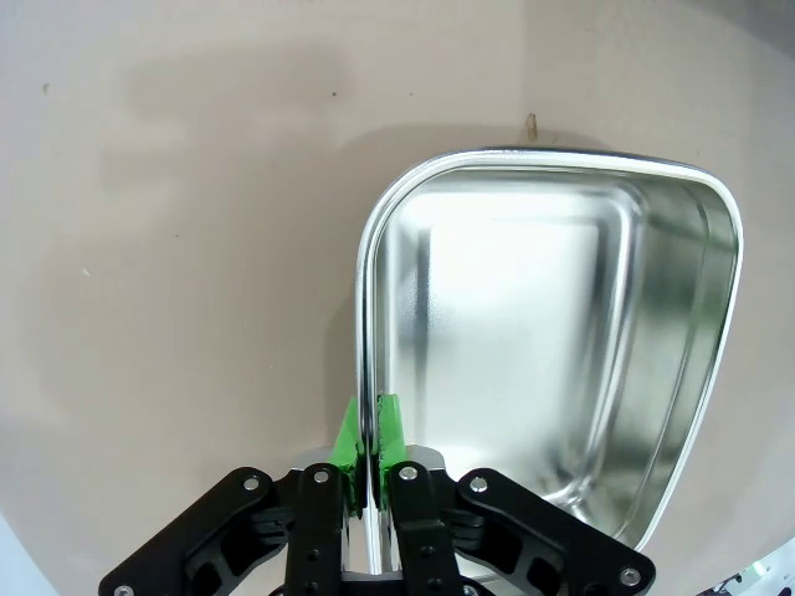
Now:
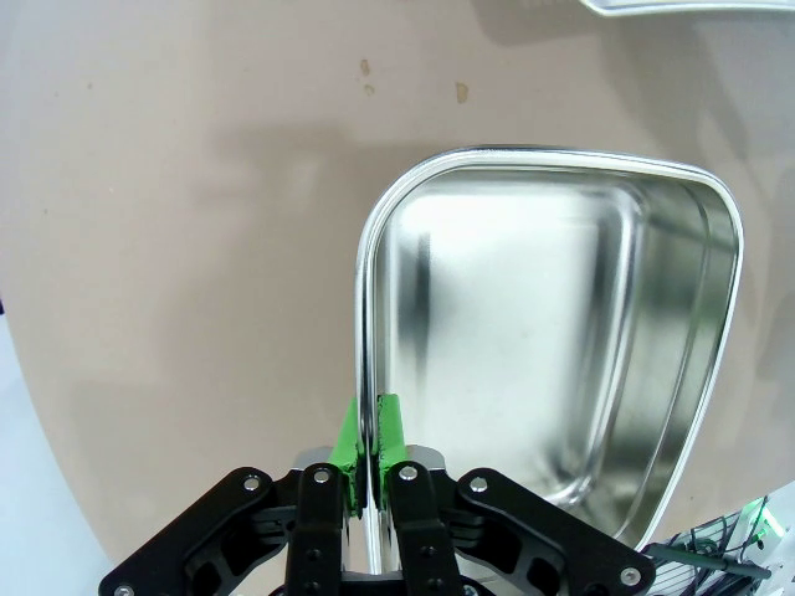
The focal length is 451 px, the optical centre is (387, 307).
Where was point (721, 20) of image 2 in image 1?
out of view
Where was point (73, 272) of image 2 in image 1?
[39, 369]
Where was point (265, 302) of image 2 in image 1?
hidden
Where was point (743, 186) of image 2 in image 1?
out of view
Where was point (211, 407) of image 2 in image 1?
hidden
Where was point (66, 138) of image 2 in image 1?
[16, 153]
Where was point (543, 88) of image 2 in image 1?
[744, 190]
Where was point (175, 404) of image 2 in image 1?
hidden
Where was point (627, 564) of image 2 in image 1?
on the gripper
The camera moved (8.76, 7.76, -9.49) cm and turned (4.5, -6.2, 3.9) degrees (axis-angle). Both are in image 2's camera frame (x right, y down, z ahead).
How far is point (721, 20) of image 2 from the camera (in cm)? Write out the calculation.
In image 1: out of view, so can't triangulate
Depth ≈ 21.8 cm
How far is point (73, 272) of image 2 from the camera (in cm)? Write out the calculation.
In image 1: (39, 369)
Lens distortion: too large to triangulate
Depth ≈ 27.1 cm
